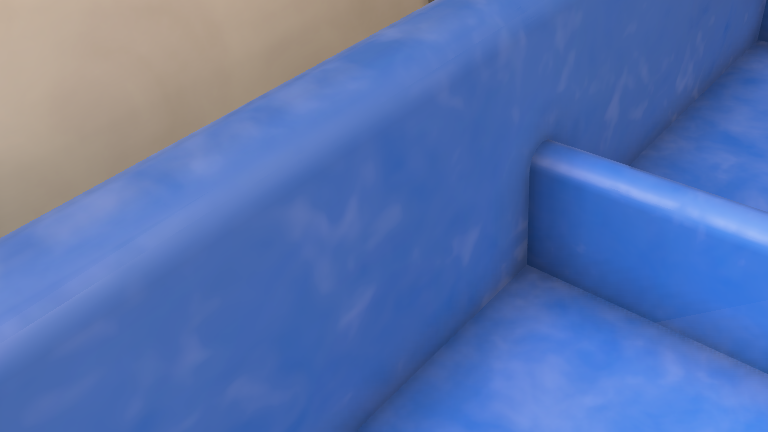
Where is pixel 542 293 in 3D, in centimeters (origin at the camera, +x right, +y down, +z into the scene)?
(11.3, 5.5, 51.8)

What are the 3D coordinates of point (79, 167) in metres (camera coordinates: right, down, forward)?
(-0.591, -0.094, 1.410)

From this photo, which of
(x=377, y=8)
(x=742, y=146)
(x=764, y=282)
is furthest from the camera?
(x=377, y=8)

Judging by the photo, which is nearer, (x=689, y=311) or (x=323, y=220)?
(x=323, y=220)

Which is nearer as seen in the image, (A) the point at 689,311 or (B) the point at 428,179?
(B) the point at 428,179

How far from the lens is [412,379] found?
46.8 centimetres

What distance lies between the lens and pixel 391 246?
0.399 meters

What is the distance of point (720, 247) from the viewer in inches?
16.55

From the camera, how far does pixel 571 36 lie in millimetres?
469

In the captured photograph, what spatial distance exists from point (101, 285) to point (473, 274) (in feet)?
0.888

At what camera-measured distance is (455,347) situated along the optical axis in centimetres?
48.6

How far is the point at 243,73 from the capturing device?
1629mm

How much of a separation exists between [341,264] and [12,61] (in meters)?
1.109

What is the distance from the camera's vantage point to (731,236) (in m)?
0.413

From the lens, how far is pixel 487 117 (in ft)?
1.400

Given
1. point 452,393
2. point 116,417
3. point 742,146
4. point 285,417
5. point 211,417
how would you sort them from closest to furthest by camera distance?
point 116,417, point 211,417, point 285,417, point 452,393, point 742,146

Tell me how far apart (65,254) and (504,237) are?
0.306 m

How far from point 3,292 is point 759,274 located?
380 mm

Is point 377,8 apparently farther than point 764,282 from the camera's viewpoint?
Yes

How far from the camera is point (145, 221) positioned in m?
0.283

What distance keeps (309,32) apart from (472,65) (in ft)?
4.596

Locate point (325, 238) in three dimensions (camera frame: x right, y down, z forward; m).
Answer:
(-0.028, 0.011, 0.353)

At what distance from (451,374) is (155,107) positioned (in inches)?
46.77
